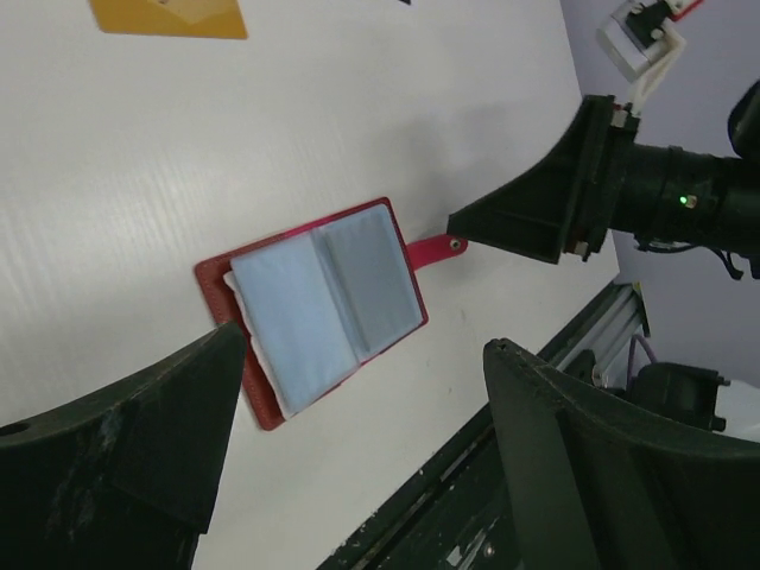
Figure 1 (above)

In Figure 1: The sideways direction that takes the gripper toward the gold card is left.
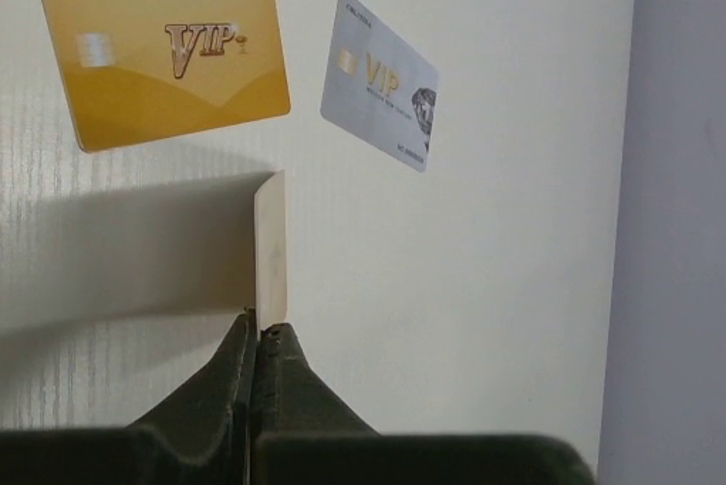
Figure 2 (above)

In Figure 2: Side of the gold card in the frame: left.
